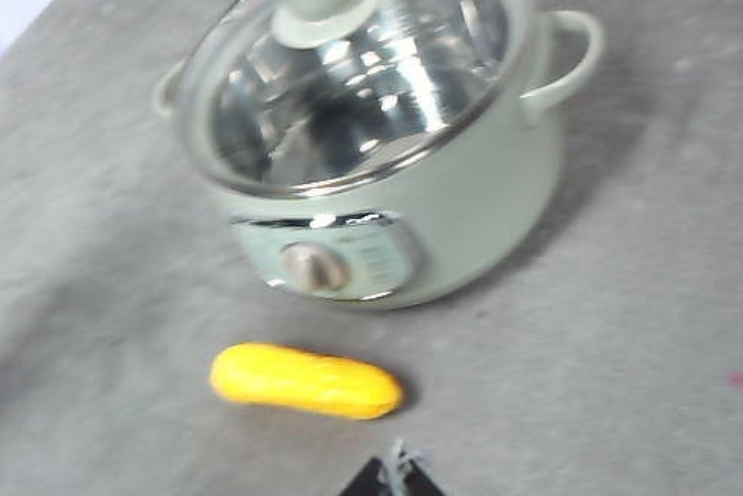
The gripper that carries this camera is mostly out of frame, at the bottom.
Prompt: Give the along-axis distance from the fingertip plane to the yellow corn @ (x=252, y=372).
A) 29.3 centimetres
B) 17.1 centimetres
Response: A)

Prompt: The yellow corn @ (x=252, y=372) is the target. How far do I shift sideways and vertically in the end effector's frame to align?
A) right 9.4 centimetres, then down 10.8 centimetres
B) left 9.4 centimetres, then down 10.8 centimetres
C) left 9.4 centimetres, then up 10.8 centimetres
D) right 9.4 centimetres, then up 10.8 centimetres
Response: B)

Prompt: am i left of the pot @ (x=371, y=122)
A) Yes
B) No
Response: B)

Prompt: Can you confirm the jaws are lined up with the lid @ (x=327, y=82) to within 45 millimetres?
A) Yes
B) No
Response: B)

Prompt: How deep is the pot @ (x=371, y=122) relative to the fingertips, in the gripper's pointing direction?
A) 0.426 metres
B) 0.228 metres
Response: A)

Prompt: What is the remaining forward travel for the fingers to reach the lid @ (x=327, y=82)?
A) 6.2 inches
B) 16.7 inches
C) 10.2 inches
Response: B)

